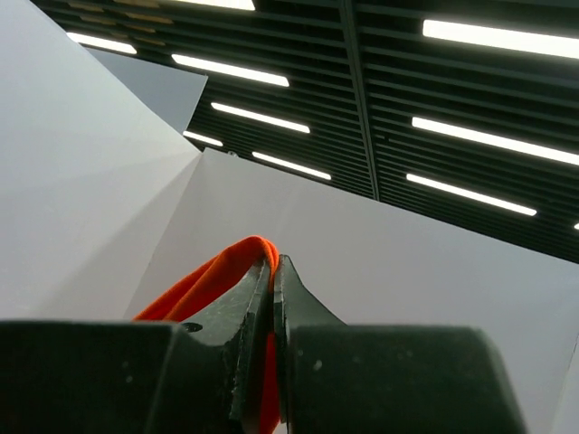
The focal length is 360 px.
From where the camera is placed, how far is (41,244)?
0.853 m

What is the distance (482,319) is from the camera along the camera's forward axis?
900mm

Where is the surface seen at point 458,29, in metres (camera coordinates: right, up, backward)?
(0.802, 0.920, -1.669)

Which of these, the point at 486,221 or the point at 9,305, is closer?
the point at 9,305

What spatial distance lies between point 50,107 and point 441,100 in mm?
2195

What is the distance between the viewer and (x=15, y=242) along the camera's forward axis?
2.625 ft

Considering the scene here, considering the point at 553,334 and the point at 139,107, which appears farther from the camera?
the point at 139,107

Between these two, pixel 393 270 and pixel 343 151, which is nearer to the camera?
pixel 393 270

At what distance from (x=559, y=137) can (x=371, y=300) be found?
1963 mm

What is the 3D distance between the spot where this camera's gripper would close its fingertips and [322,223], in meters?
0.946

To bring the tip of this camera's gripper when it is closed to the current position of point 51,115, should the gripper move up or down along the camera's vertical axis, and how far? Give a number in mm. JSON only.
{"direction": "up", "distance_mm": 256}

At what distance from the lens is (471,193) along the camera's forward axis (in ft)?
10.271

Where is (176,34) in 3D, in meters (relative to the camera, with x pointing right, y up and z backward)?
(-0.905, 1.504, -2.815)

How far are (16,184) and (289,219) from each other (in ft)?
2.286

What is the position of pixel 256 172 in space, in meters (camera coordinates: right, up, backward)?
(-0.112, 0.169, -1.197)

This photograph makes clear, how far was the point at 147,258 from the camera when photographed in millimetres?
1199

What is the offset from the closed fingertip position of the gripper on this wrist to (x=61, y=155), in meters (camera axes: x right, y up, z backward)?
(-0.535, 0.174, -0.680)

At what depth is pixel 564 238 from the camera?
3222 millimetres

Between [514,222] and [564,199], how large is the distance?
0.695m

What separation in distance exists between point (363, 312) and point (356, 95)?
6.094 ft

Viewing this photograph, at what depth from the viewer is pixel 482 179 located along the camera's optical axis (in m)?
2.898

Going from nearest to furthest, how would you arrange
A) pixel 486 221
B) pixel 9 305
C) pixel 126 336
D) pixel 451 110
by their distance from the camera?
pixel 126 336 → pixel 9 305 → pixel 451 110 → pixel 486 221

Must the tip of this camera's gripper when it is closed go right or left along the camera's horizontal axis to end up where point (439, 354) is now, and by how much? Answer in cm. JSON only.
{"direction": "right", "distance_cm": 2.0}

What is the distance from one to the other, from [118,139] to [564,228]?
3.565 metres

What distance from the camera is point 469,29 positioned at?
1645 mm

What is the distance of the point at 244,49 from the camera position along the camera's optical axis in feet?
8.717

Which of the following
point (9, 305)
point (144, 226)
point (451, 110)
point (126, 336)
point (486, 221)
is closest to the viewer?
point (126, 336)
